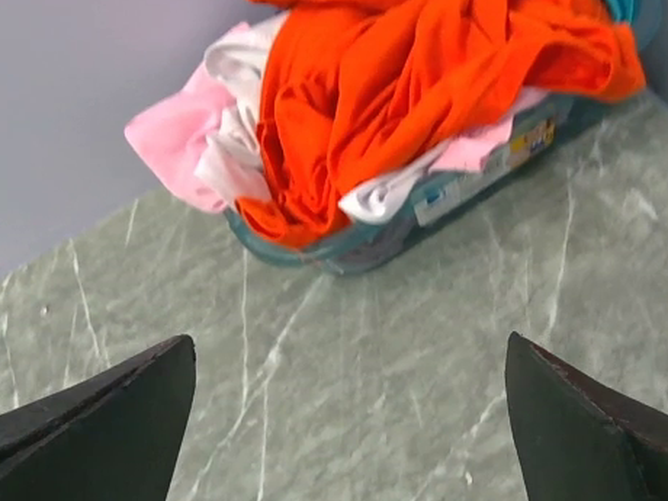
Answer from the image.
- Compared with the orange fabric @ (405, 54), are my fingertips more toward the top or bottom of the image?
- The fingertips are nearer the bottom of the image than the orange fabric @ (405, 54).
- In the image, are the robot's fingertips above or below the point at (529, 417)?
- In the image, the robot's fingertips are above the point at (529, 417).
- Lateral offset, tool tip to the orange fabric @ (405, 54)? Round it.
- It comes to 3 cm right.
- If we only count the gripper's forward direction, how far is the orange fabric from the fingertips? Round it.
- 32 cm.
